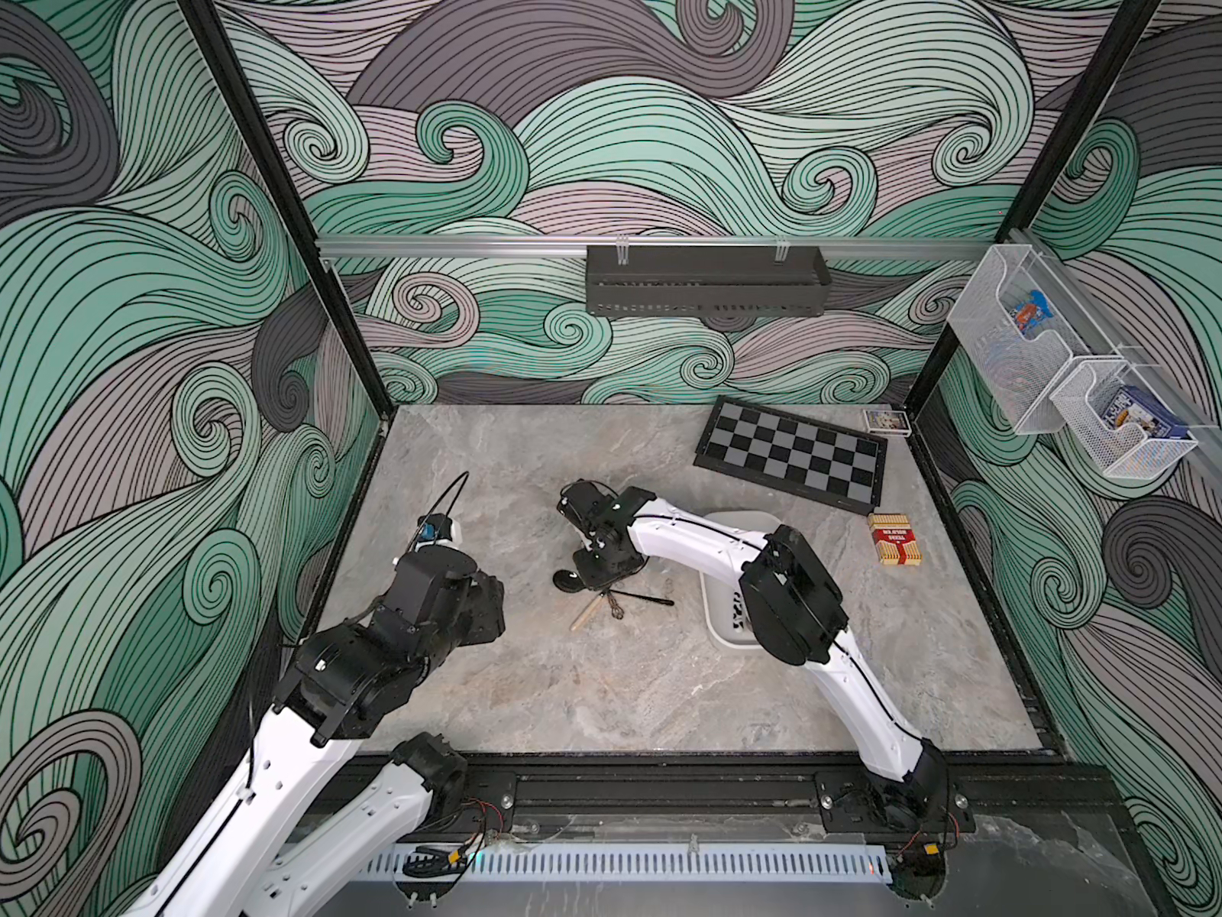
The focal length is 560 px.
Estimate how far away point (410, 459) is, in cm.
114.7
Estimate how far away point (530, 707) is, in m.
0.83
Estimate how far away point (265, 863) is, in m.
0.41
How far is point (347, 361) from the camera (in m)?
1.13
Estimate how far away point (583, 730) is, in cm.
81.3
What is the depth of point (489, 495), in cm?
109.2
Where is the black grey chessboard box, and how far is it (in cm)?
(760, 444), 112.0 cm
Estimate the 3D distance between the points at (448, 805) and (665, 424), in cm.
79.6
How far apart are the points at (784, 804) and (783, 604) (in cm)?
37.7
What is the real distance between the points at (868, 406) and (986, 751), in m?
0.70
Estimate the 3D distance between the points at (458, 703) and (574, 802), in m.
0.22
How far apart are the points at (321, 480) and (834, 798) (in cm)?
98.7
